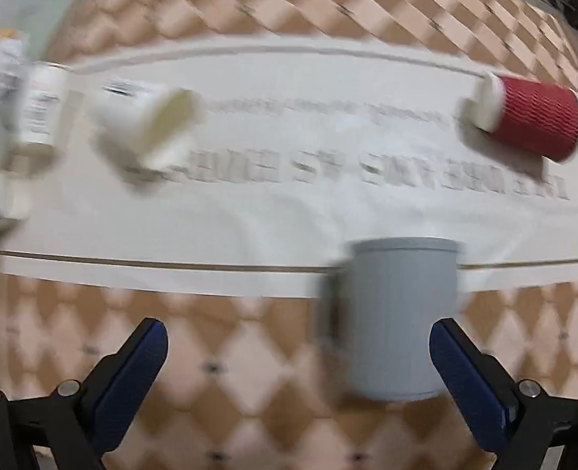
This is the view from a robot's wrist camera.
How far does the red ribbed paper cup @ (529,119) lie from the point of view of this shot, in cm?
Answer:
23.7 centimetres
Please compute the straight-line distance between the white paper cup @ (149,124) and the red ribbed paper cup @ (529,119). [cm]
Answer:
35.9 centimetres
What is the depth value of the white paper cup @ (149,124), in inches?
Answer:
9.4 inches
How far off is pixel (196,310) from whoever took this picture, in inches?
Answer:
10.5 inches
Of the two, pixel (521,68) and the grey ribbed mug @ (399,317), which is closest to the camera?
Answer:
the grey ribbed mug @ (399,317)
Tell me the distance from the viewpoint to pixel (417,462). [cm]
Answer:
23.6 centimetres
